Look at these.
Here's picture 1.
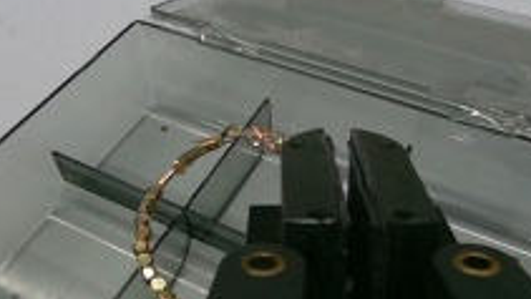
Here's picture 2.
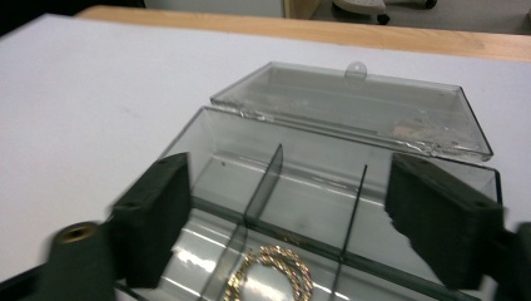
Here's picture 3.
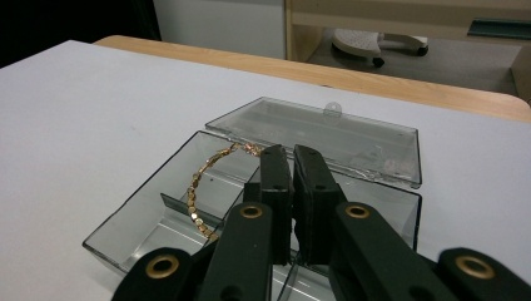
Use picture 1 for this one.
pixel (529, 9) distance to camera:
28.5 cm
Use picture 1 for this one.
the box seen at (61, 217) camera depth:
21.2 cm
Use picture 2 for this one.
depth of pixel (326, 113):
23.8 cm
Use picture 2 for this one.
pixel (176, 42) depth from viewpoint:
37.0 cm
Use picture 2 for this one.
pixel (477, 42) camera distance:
32.0 cm
